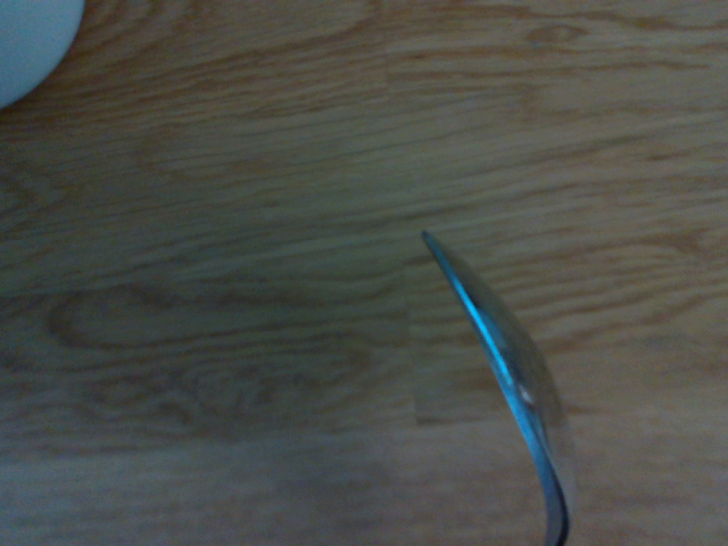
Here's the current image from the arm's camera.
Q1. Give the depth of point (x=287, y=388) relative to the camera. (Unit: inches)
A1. 7.8 inches

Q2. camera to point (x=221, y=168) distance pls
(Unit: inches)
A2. 8.4 inches

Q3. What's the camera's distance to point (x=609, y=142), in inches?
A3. 8.1 inches

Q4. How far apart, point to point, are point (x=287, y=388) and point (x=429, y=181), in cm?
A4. 7.4 centimeters

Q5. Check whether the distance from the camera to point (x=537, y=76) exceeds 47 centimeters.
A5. no

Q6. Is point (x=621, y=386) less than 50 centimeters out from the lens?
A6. yes

